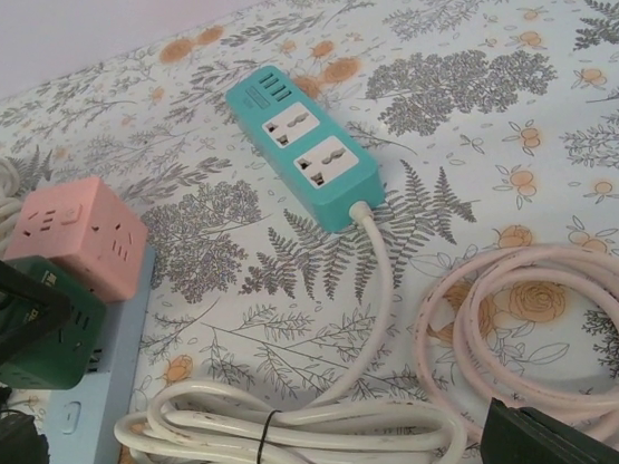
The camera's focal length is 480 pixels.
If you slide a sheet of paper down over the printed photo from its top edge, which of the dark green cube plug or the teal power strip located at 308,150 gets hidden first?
the teal power strip
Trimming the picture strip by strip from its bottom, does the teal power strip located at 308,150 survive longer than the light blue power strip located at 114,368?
yes
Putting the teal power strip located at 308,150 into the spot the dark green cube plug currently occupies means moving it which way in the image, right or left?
left
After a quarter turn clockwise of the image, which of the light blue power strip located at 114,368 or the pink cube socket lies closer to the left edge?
the light blue power strip
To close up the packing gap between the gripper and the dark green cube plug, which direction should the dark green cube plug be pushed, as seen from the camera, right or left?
right
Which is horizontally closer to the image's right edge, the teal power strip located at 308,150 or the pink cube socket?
the teal power strip
